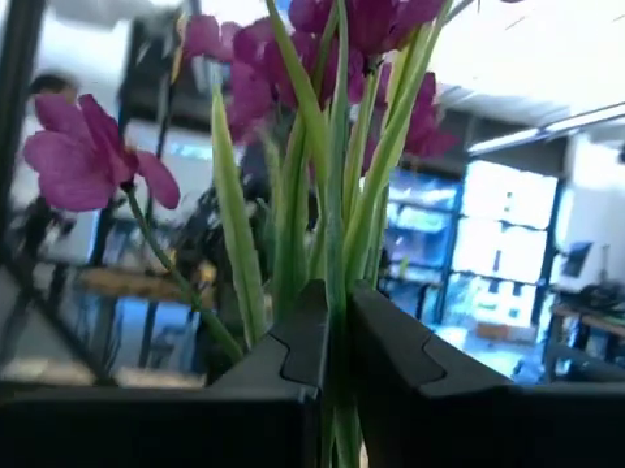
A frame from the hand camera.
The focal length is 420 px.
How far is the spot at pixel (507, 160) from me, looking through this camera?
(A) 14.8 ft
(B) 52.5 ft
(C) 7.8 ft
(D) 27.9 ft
A
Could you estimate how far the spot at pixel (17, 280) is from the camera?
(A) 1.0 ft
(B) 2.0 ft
B
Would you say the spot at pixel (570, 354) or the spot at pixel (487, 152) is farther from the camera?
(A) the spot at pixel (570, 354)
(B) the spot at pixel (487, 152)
B
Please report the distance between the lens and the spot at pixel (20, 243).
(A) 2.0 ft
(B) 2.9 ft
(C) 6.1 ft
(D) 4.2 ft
A
